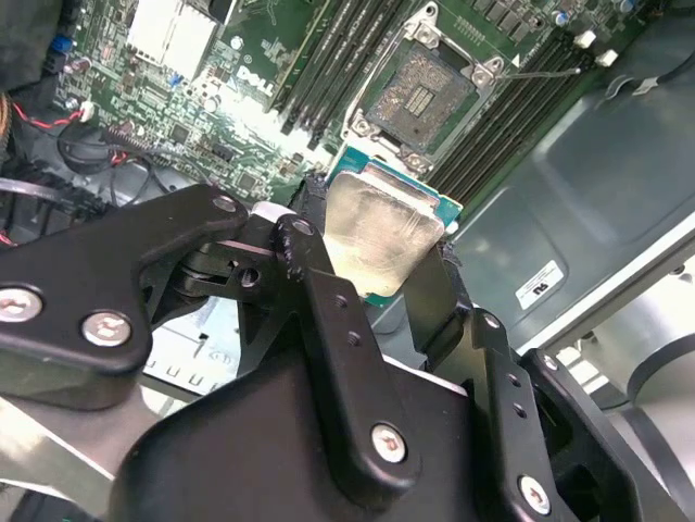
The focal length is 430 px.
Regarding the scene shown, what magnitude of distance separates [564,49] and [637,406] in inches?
10.61

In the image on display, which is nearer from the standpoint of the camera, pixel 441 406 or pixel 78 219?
pixel 441 406

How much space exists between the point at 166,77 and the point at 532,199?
261 mm

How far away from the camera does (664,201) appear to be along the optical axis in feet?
0.668

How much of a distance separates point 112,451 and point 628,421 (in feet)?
1.186

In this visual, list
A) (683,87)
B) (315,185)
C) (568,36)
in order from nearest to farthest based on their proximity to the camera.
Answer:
1. (315,185)
2. (683,87)
3. (568,36)

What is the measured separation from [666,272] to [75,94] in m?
0.369

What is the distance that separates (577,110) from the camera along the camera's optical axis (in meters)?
0.295

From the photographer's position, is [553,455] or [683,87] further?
[683,87]

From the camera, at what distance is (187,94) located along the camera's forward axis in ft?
0.971

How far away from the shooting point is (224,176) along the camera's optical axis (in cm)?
33.2

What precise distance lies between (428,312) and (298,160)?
21.4 centimetres

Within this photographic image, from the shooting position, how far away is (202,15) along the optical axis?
262 millimetres

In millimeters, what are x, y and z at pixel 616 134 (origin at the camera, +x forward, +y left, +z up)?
(255, -162, 75)

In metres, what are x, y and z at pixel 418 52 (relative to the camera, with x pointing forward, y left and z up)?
(0.276, -0.047, 0.133)

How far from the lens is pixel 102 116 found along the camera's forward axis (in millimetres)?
306

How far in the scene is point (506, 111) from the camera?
0.973 feet

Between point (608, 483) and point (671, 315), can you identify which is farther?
point (671, 315)

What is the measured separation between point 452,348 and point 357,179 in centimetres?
5.8

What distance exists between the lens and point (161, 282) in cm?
8.8

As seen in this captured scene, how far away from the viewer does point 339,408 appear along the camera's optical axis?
64 millimetres

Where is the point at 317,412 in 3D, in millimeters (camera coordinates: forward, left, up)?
(69, 4, -24)

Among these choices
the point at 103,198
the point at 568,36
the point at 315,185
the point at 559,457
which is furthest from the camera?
the point at 103,198
